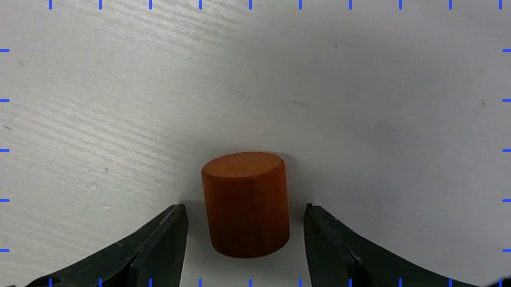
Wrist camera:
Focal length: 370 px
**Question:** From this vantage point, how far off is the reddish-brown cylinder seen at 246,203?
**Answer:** I'd estimate 12.1cm.

